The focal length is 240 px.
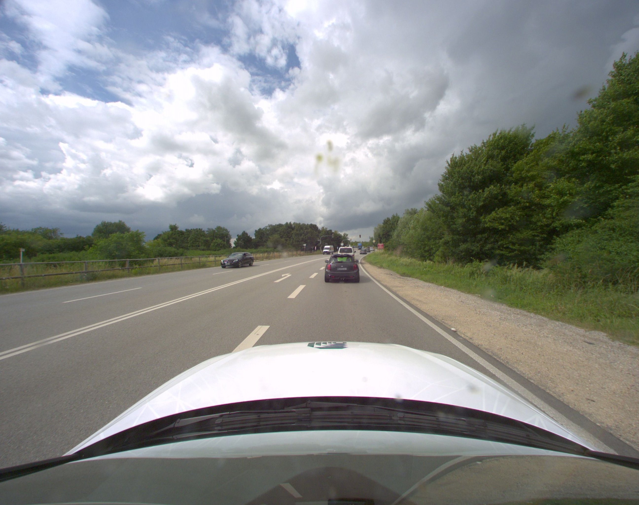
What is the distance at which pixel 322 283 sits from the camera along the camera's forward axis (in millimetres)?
11734

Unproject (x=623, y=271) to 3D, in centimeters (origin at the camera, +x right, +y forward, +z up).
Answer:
(930, 742, -63)

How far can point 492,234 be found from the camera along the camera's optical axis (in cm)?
1531

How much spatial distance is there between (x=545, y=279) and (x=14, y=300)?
1823cm

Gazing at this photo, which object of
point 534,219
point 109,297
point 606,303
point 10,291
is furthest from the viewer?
point 534,219

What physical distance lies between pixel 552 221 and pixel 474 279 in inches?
254

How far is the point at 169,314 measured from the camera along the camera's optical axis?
5.97 metres

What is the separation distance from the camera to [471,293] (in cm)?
966

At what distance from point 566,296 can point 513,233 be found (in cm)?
972

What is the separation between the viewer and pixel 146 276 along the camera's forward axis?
622 inches

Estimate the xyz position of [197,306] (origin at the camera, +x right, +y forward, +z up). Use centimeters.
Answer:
(-358, 676, -155)

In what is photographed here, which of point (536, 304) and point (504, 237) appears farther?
point (504, 237)

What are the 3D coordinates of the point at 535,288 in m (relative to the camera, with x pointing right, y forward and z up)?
(7.37, 8.31, -1.28)

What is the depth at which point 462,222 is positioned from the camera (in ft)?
50.9

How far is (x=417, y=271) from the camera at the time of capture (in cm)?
1657

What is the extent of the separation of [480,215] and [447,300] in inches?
437

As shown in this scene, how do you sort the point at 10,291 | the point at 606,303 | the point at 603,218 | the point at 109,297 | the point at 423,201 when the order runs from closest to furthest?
the point at 606,303 → the point at 109,297 → the point at 10,291 → the point at 603,218 → the point at 423,201

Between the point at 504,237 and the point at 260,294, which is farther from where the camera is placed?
the point at 504,237

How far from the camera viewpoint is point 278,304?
22.8ft

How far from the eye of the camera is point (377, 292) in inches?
347

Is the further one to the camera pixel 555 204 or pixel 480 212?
pixel 480 212

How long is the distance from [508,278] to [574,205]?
6303 millimetres

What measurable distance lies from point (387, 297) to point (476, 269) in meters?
6.91
